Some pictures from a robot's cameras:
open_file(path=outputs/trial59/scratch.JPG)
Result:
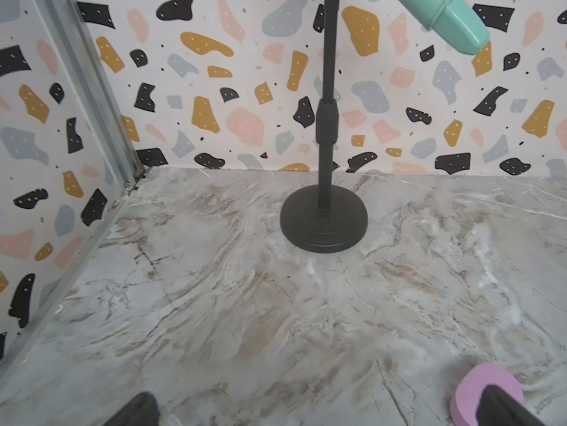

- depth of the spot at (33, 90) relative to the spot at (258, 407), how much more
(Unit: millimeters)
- Just about 145 mm.
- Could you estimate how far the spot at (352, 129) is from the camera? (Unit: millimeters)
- It's about 495 mm away.
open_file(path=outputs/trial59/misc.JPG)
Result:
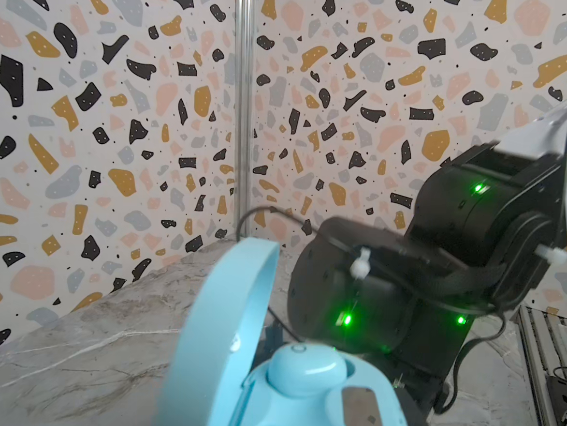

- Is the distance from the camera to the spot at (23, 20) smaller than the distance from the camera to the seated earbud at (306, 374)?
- No.
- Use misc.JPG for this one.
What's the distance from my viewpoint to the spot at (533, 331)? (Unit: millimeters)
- I'd say 580 mm.
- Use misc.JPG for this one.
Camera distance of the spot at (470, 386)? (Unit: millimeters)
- About 456 mm.
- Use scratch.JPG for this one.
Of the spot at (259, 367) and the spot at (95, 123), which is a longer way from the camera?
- My answer is the spot at (95, 123).
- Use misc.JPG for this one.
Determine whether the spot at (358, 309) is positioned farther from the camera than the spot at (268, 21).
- No.
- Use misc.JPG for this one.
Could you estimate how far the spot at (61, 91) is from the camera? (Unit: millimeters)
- About 530 mm from the camera.
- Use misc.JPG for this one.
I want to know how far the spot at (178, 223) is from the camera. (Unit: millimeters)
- I'd say 784 mm.
